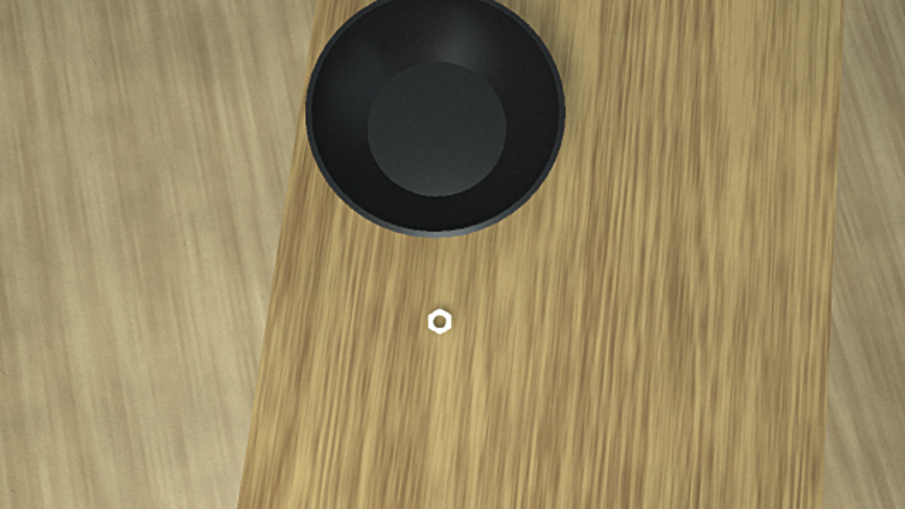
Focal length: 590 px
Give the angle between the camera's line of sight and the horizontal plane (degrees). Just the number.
83
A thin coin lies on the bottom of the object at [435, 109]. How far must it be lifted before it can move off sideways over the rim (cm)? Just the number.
2.5
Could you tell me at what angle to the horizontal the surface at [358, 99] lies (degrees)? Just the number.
43
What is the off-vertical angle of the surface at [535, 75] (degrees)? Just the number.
37
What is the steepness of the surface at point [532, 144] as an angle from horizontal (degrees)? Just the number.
48
